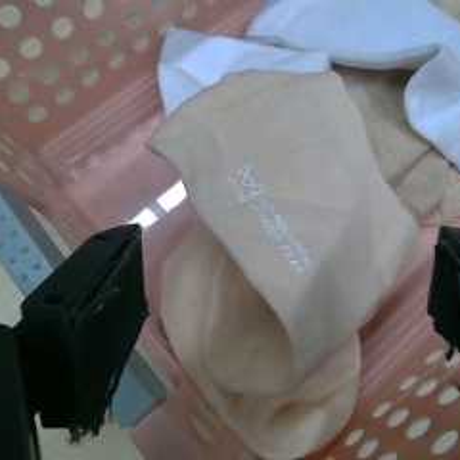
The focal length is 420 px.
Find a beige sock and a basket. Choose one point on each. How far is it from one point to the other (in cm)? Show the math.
Beige sock: pixel (263, 142), depth ≈ 14.7 cm
Basket: pixel (22, 75), depth ≈ 17.0 cm
Offset in the image plane ≈ 10.4 cm
Depth offset = 17.0 − 14.7 = 2.3 cm
Straight-line distance = √(offset in the image plane² + depth offset²) = √(10.4² + 2.3²) = 10.7 cm
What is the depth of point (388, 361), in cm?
18.2
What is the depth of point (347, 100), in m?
0.16
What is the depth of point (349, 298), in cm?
13.9
